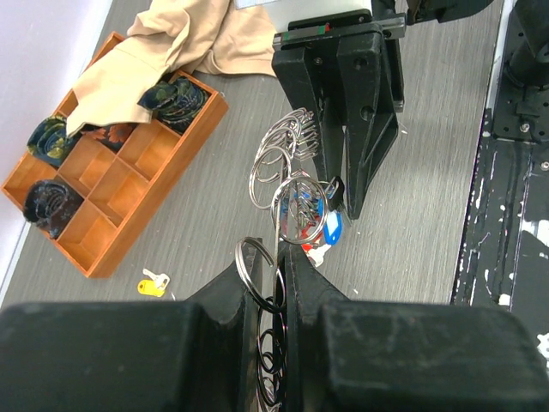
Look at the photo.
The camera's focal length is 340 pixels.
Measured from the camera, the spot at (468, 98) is 47 centimetres away.
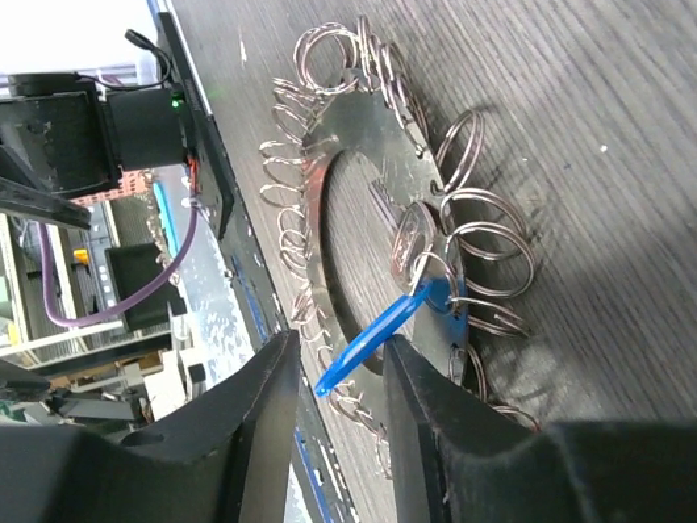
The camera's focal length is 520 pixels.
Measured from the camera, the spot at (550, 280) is 12 centimetres away.
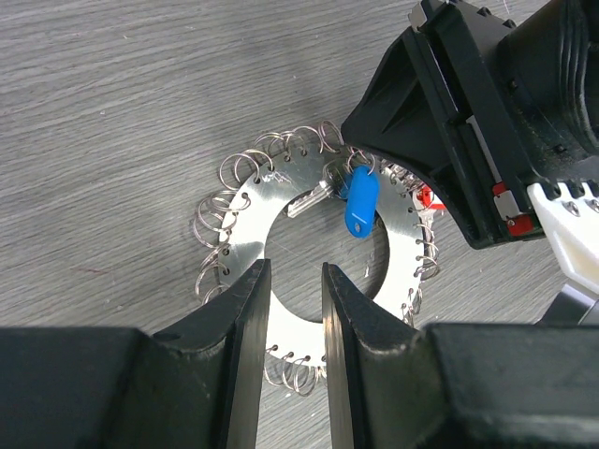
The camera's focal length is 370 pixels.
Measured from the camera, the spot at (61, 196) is 18 centimetres away.
